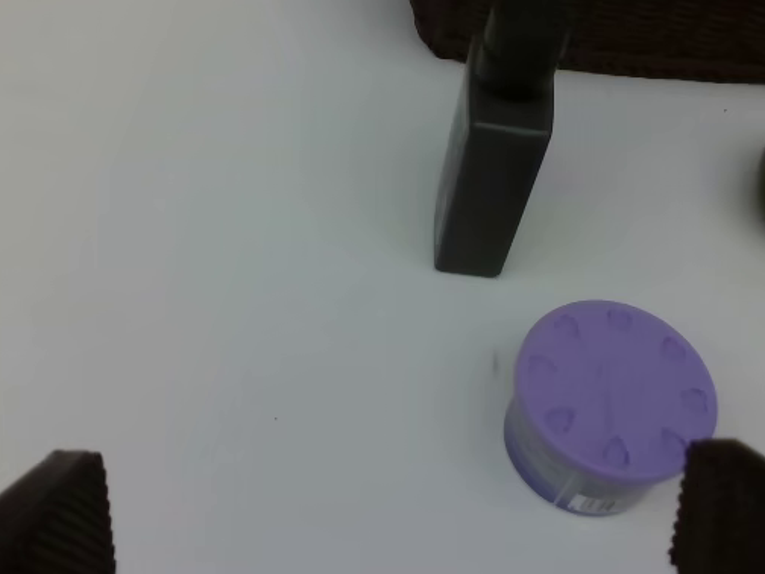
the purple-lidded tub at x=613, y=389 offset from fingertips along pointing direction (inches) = 7.8
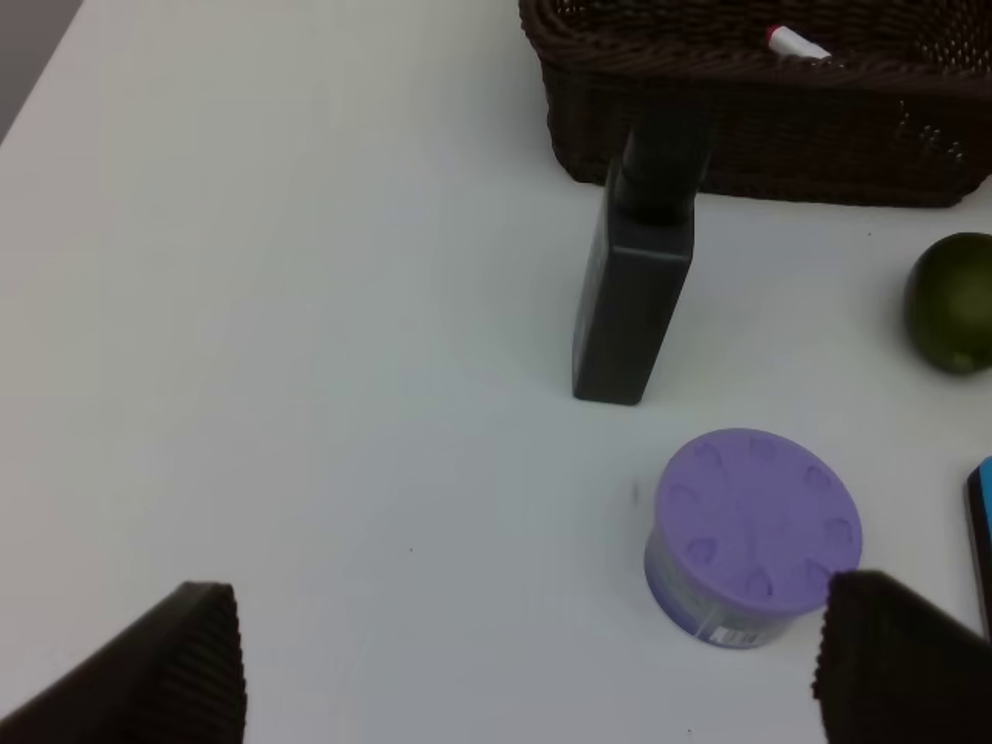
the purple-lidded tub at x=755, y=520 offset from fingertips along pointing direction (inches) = 7.8
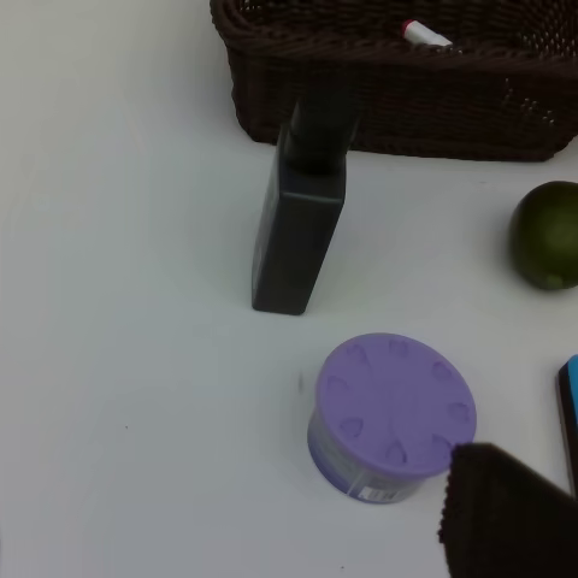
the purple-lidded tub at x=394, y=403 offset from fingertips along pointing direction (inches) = 7.8
